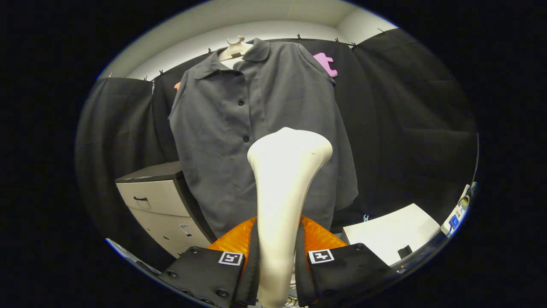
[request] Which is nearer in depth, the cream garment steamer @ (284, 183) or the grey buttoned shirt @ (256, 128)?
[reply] cream garment steamer
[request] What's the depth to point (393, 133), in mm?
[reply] 780
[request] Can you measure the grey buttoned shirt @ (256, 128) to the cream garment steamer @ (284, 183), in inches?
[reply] 8.6
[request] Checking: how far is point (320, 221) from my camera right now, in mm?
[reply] 334
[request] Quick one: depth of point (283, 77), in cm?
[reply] 28.6
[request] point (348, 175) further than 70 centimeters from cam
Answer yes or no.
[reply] no
